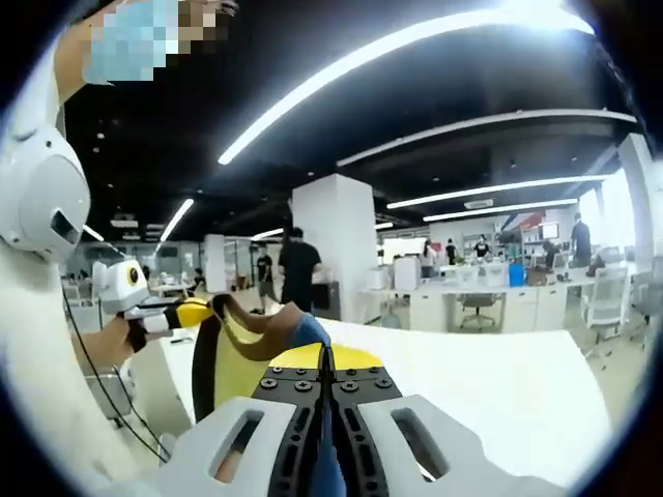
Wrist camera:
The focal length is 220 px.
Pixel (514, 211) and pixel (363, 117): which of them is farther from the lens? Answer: I'd go with pixel (514, 211).
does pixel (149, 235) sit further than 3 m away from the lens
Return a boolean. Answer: True
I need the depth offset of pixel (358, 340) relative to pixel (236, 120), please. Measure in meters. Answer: My estimate is -1.02 m.
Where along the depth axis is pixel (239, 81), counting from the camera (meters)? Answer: Somewhere near 1.57 m.
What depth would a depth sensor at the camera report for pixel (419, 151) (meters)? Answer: Approximately 2.93 m.
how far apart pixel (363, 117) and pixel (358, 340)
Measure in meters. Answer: Close to 2.42 m.
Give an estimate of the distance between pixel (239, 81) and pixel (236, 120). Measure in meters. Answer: About 0.65 m.
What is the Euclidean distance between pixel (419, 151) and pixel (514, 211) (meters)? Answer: That's roughly 5.93 m.
